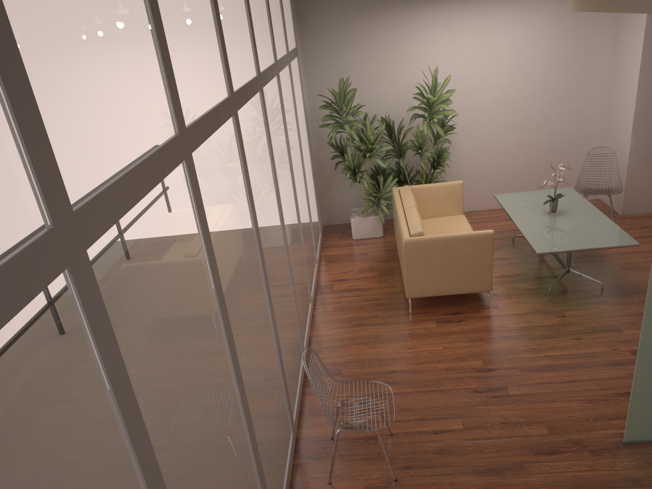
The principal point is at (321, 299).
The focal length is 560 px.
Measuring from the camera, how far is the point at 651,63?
6.51 m

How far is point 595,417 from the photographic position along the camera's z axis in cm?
407

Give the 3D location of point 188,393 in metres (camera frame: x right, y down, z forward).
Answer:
(-0.48, 0.34, 2.03)

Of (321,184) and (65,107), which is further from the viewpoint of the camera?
(321,184)

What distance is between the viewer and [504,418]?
418 centimetres

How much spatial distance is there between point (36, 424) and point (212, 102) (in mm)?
1968

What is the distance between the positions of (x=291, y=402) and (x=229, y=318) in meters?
1.72

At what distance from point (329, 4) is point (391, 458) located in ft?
18.7

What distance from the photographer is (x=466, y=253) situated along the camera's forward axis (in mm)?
5415

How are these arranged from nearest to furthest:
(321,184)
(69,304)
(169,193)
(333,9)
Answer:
(69,304), (169,193), (333,9), (321,184)

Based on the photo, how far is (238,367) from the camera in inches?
107

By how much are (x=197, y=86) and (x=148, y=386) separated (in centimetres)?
142

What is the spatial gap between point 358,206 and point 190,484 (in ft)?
21.8

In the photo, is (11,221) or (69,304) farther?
(69,304)

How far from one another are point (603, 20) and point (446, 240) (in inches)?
158

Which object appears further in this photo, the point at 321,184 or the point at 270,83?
the point at 321,184

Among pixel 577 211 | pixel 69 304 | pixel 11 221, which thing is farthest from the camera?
pixel 577 211

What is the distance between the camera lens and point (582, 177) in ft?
25.8

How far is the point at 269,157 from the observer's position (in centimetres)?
416

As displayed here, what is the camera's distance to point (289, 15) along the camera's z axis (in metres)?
6.21

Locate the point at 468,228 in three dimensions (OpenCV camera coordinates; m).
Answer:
(1.68, -0.81, 6.45)

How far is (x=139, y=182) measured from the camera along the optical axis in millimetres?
1735

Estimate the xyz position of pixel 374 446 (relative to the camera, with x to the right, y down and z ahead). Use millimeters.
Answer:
(382, 1071, 4078)
